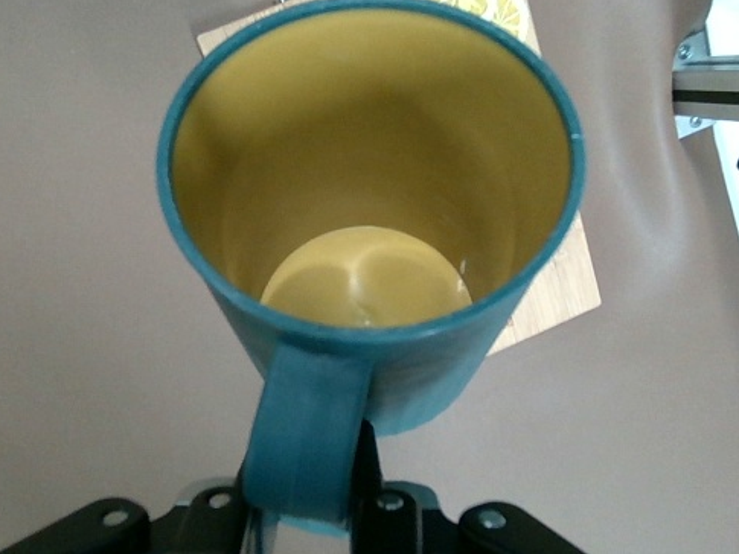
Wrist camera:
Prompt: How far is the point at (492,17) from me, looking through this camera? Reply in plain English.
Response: It's 0.433 m away.

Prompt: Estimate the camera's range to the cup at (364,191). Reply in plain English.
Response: The cup at (364,191) sits about 0.187 m away.

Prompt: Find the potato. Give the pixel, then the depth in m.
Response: There isn't a potato in this view.

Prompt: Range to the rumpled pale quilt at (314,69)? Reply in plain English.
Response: The camera can't see the rumpled pale quilt from here.

